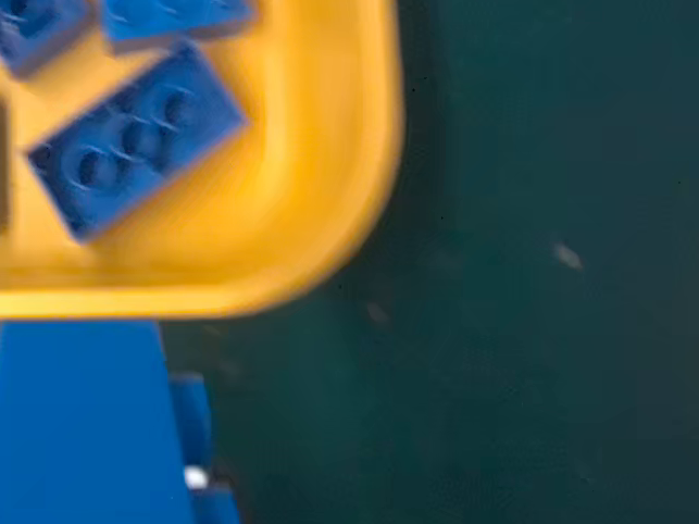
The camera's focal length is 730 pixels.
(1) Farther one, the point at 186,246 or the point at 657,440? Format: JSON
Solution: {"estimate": "point at 657,440"}
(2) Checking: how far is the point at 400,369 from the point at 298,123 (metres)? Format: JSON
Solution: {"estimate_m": 0.078}
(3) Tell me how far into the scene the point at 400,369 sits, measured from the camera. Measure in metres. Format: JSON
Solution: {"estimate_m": 0.260}
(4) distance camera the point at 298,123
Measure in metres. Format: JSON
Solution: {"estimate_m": 0.243}
